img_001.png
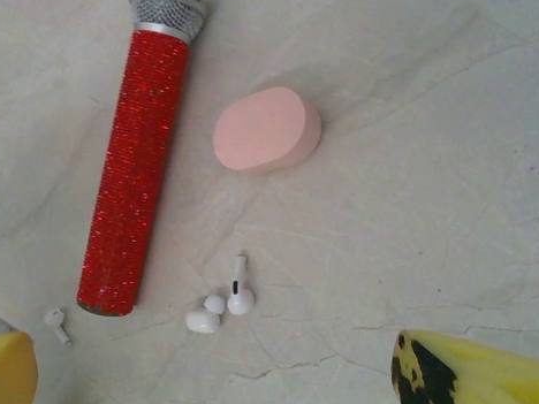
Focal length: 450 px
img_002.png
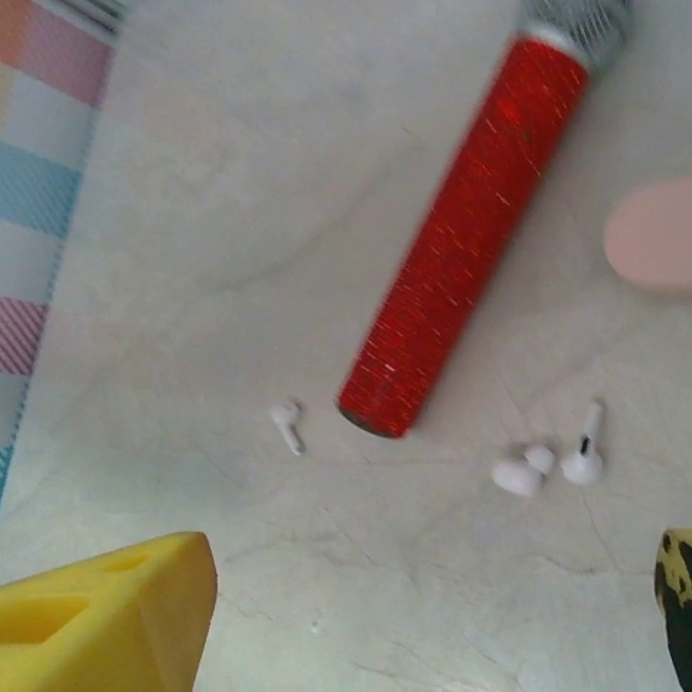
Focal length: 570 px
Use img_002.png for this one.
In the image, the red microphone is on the right.
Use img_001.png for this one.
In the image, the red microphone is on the left.
